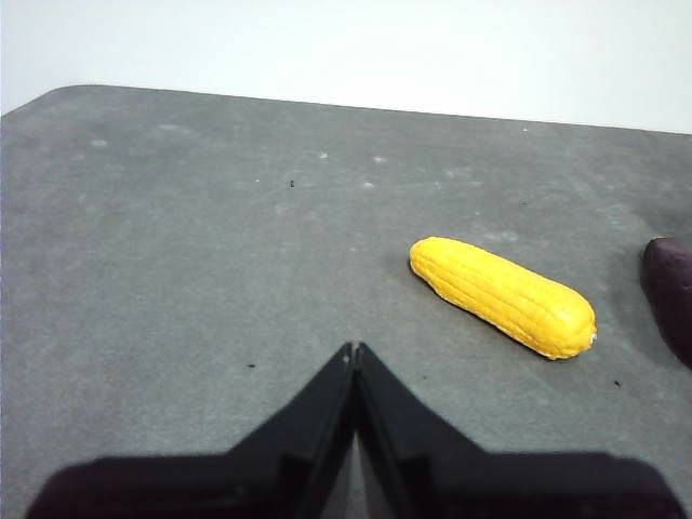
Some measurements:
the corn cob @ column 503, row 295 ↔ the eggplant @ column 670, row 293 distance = 13.2 cm.
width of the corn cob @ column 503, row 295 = 4.3 cm.
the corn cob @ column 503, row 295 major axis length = 13.4 cm.
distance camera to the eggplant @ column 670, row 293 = 34.5 cm.
